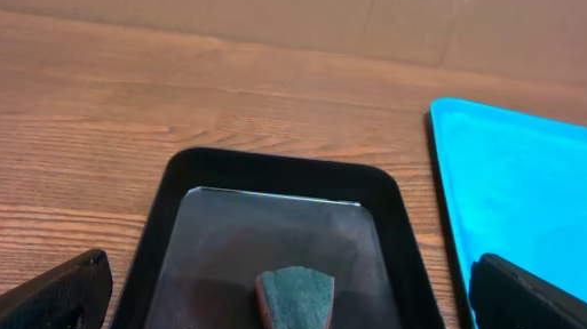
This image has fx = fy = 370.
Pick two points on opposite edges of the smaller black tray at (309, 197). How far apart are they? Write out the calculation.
Actual span: about 18.8 cm
Opposite edges: (139, 246), (417, 246)
Apparent span = 417 - 139 = 278 px
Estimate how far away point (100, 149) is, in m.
0.346
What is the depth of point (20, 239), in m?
0.261
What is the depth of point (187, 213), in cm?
29.8
